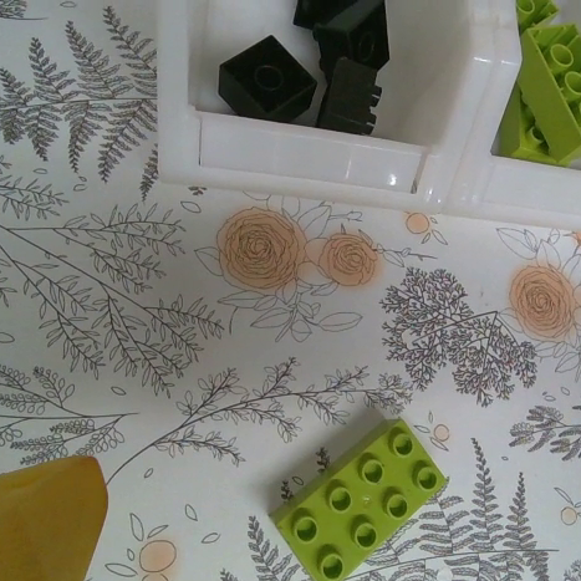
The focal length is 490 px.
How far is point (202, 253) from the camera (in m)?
0.21
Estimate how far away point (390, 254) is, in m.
0.24
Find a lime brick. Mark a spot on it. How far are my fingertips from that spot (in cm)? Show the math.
Where the fingertips would meet: at (345, 476), depth ≈ 9.4 cm
Lime brick: at (360, 501), depth ≈ 18.3 cm
Forward = object depth - fingertip depth = 18.3 - 9.4 = 8.9 cm
Right of the fingertips ≈ 0.7 cm
Down from the fingertips ≈ 4.2 cm
Straight-line distance = √(forward² + right² + down²) = √(8.9² + 0.7² + 4.2²) = 9.9 cm
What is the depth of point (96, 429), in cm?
18.4
